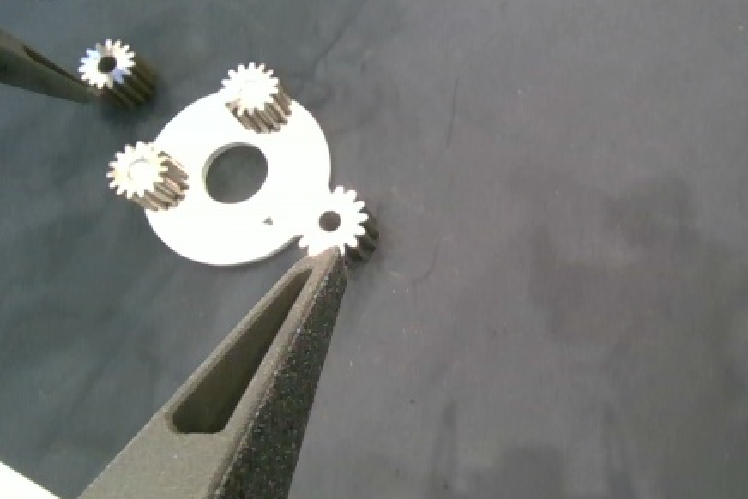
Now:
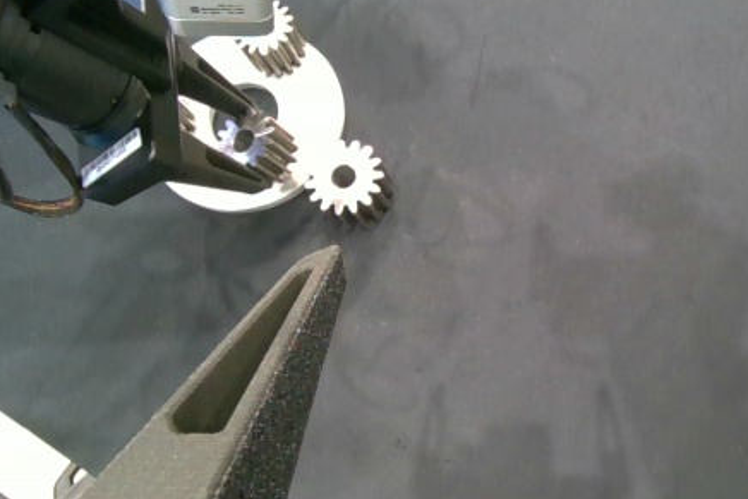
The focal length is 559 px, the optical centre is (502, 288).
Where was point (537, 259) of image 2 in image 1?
[520, 287]
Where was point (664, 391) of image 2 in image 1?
[650, 406]
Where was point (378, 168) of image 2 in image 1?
[362, 211]
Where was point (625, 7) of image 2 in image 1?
[587, 43]
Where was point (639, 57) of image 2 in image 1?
[603, 89]
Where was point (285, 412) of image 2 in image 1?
on the gripper
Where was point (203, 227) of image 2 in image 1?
[199, 280]
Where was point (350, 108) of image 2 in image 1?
[335, 158]
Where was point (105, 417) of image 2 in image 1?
hidden
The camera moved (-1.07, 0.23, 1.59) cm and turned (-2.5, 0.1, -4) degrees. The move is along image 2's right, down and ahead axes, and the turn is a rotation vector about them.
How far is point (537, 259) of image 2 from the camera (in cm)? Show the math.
Same point in image 1: (520, 287)
Lens distortion: small
Without the rotation = (520, 287) rotated by (2.5, -0.1, 4) degrees = (520, 264)
Disparity in x = 520 - 537 = -17 px
Pixels from centre = 520 - 502 = 18 px
Depth = (focal length · move right - pixels from centre · move ahead) / disparity = (559 · (-1.07) - 18 · 1.59) / (-17) = (-598.13 - 28.62) / (-17) = -626.75 / (-17) = 36.9 cm
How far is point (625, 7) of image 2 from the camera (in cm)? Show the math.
Same point in image 1: (587, 43)
Lens distortion: small
Without the rotation = (587, 43) rotated by (2.5, -0.1, 4) degrees = (606, 20)
Disparity in x = 606 - 625 = -19 px
Pixels from centre = 606 - 502 = 104 px
Depth = (focal length · move right - pixels from centre · move ahead) / disparity = (559 · (-1.07) - 104 · 1.59) / (-19) = (-598.13 - 165.36) / (-19) = -763.49 / (-19) = 40.2 cm
